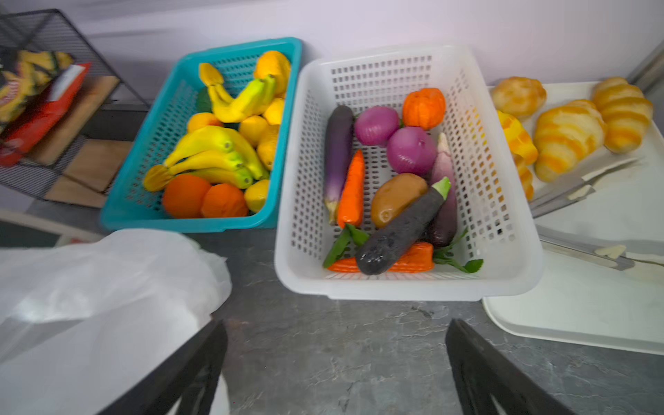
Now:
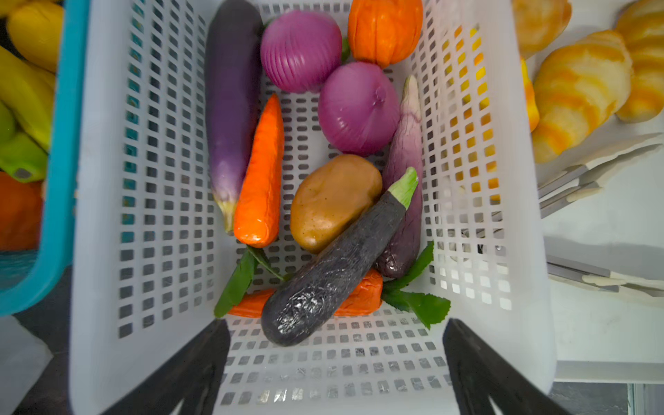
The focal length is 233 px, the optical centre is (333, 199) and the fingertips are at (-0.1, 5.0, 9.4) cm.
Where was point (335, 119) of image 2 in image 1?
[396, 154]
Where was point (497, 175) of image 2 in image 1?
[500, 185]
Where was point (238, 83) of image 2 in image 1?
[342, 143]
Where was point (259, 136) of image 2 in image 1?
[352, 168]
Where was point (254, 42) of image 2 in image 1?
[350, 124]
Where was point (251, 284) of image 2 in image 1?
[344, 251]
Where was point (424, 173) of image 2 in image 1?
[457, 187]
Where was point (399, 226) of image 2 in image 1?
[441, 208]
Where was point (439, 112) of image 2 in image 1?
[463, 153]
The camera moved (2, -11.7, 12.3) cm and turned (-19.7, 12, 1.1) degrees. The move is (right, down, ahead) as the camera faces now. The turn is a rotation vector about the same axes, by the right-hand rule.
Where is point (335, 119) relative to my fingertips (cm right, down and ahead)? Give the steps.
Same point in image 1: (396, 154)
Lens distortion: small
Corrected for the turn = (396, 154) rotated by (19.7, -12, -1.1) degrees = (349, 63)
Parallax in y = 63 − 119 = -56 px
Pixels from centre = 63 − 199 = -136 px
Depth = (focal length × move down − pixels from centre × move ahead) ÷ parallax = (233 × (-11.7) − (-136) × 12.3) ÷ (-56) = (-2726.1 − (-1672.8)) ÷ (-56) = -1053.3 ÷ (-56) = 18.8 cm
Right of the camera ≈ 0.1 cm
Down from the camera ≈ -6.0 cm
Offset = (right, down, depth) − fingertips = (0.1, -6.0, 18.8) − (-0.1, 5.0, 9.4) = (0.2, -11.0, 9.4) cm
Between the fingers? no
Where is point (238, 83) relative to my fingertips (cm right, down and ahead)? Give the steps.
Same point in image 1: (342, 143)
Lens distortion: small
Corrected for the turn = (342, 143) rotated by (19.7, -12, -1.1) degrees = (288, 45)
Parallax in x = 288 − 238 = 50 px
Pixels from centre = 288 − 333 = -45 px
Depth = (focal length × move right − pixels from centre × move ahead) ÷ parallax = (233 × 2 − (-45) × 12.3) ÷ 50 = (466 − (-553.5)) ÷ 50 = 1019.5 ÷ 50 = 20.4 cm
Right of the camera ≈ -8.4 cm
Down from the camera ≈ -9.5 cm
Offset = (right, down, depth) − fingertips = (-8.4, -9.5, 20.4) − (-0.1, 5.0, 9.4) = (-8.3, -14.5, 11.0) cm
Between the fingers? no
